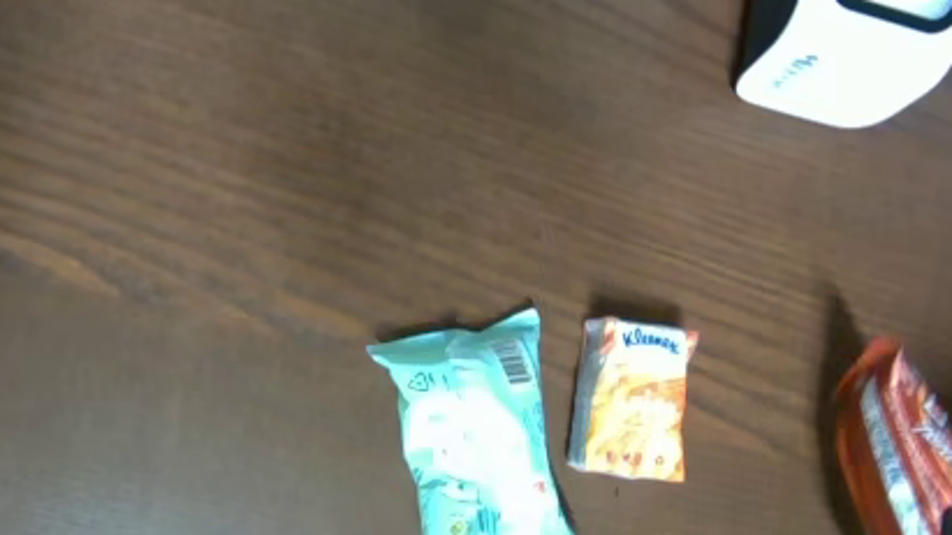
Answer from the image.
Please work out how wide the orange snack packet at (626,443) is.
About 4.9 cm
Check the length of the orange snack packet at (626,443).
About 7.0 cm
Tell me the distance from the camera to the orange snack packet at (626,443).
About 34.8 cm
